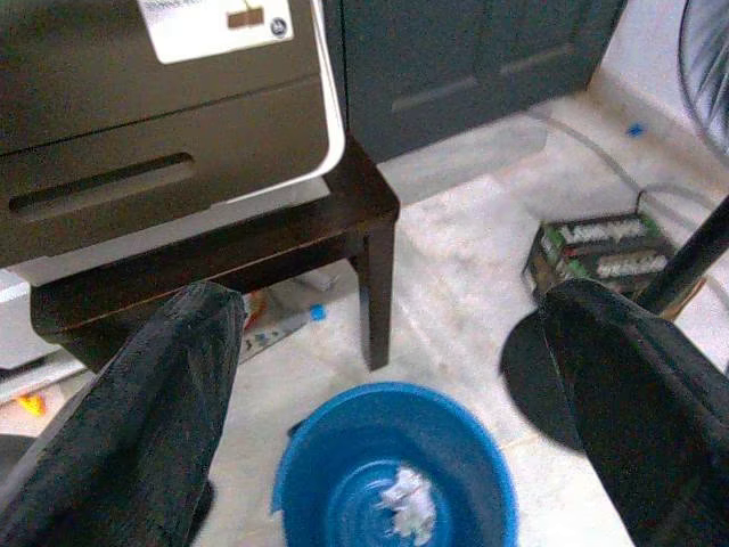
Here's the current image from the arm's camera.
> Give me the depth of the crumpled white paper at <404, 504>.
702 mm
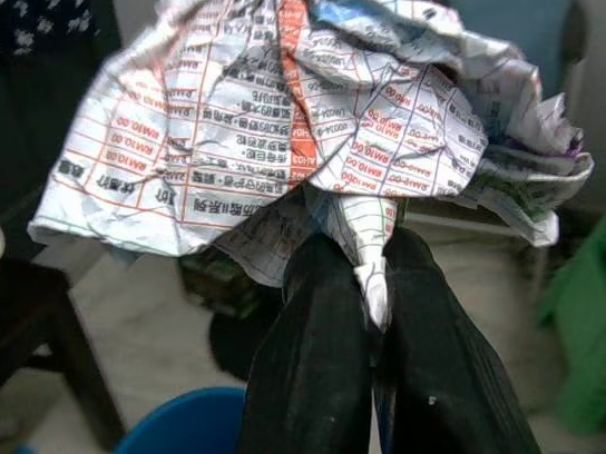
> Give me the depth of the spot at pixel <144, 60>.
113 mm
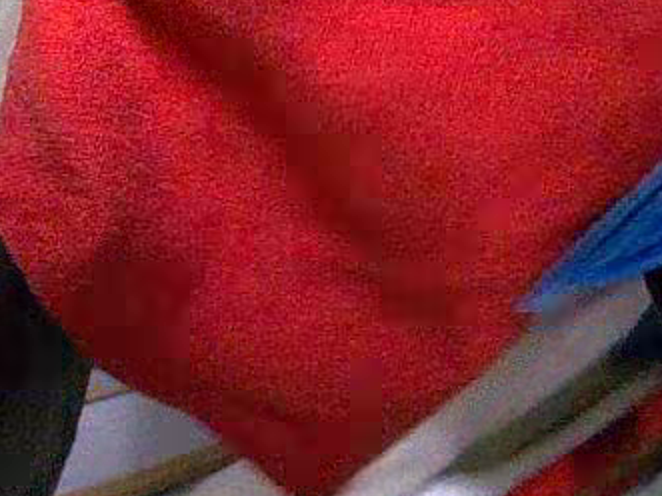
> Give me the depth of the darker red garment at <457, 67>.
69 mm
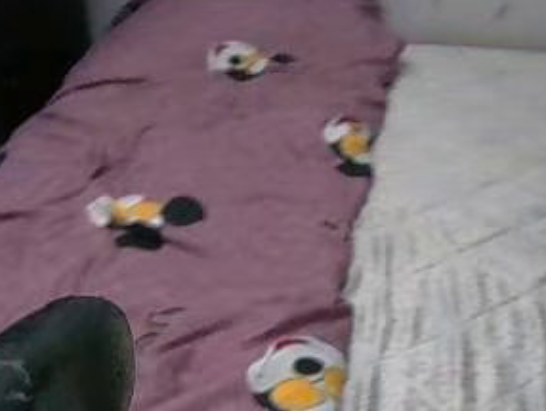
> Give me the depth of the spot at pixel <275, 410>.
567 mm
